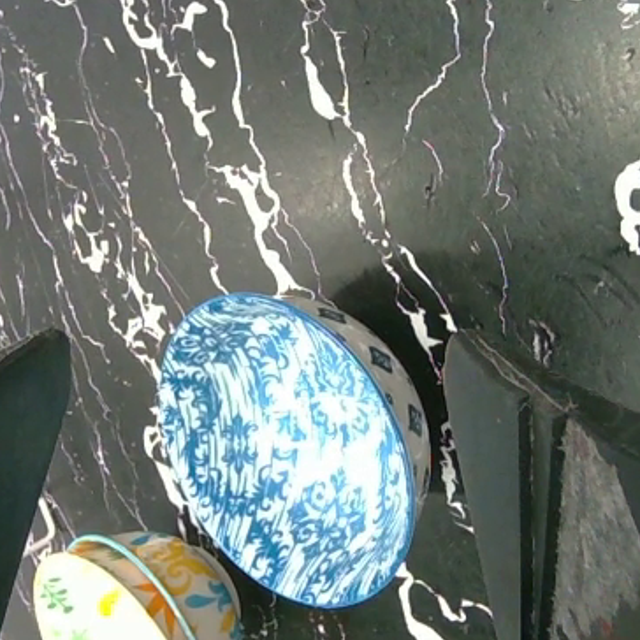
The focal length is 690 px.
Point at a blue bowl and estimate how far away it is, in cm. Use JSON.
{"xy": [283, 436], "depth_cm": 30.0}
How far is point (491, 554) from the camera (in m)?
0.12
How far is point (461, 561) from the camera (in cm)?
27.4
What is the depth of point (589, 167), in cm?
21.4
